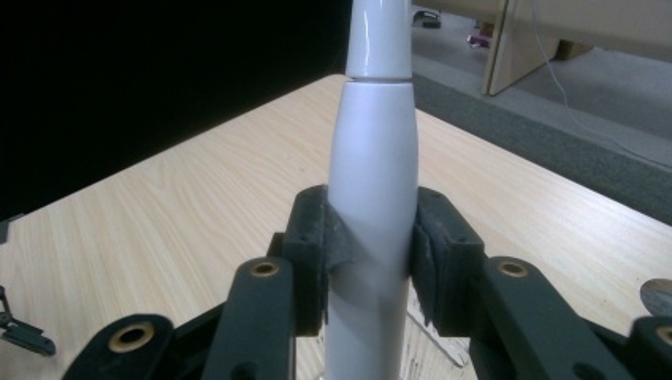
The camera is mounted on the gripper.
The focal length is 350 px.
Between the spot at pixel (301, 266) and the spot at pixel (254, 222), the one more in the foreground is the spot at pixel (301, 266).
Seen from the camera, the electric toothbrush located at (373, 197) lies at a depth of 84 millimetres.
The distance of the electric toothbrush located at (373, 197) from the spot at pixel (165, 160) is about 478 millimetres.
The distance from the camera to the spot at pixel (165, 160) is 489 millimetres.
